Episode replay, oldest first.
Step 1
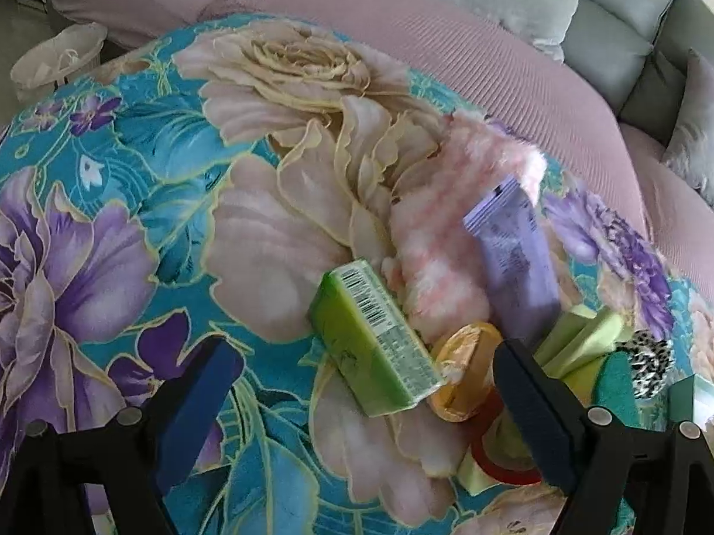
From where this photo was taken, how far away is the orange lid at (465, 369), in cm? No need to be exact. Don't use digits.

sixteen centimetres

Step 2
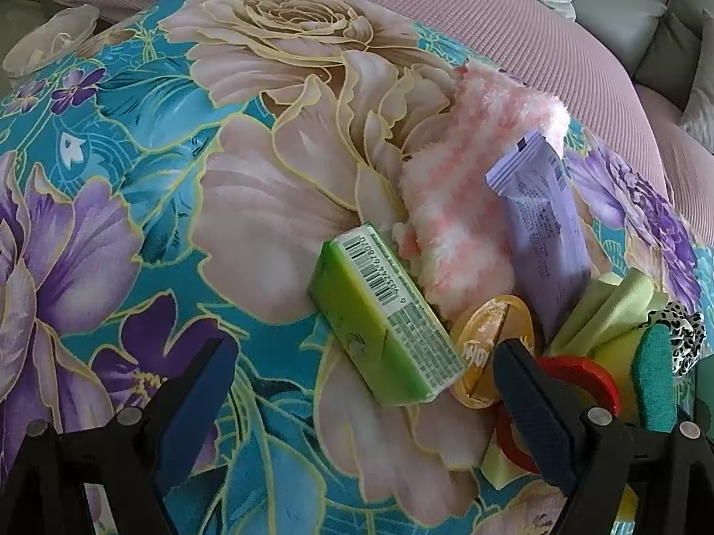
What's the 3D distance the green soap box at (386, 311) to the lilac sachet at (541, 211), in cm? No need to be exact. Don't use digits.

nine centimetres

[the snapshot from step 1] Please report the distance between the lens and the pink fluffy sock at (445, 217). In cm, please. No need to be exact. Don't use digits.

twenty-one centimetres

